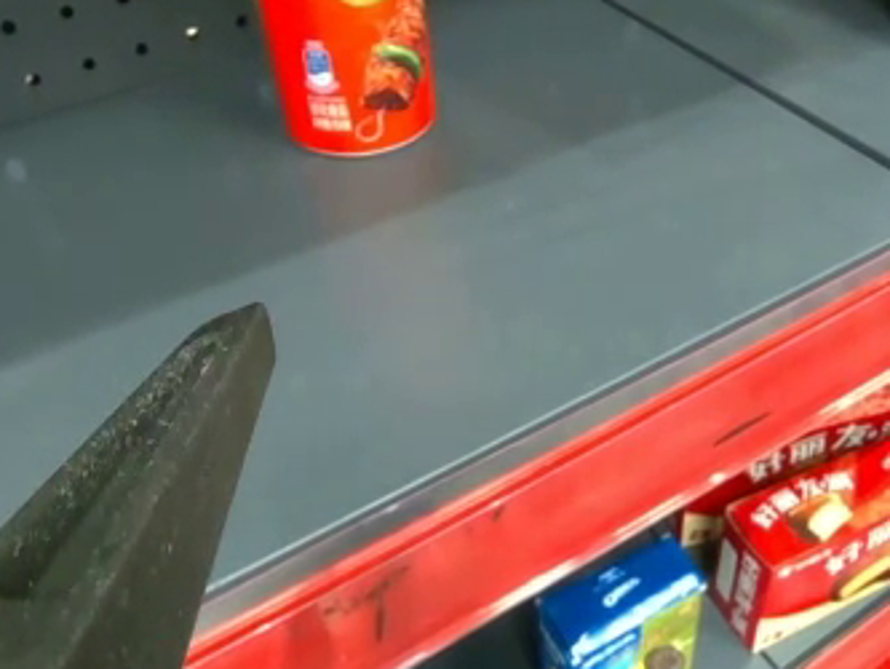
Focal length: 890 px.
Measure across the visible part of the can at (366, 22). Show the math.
Actual size ≈ 5.9 cm
Edge pixels: (265, 32), (422, 17)
Size in pixels = √((422 − 265)² + (32 − 17)²) = 158 px
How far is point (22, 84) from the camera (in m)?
0.383
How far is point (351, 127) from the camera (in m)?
0.352
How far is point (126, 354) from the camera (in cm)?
28.8
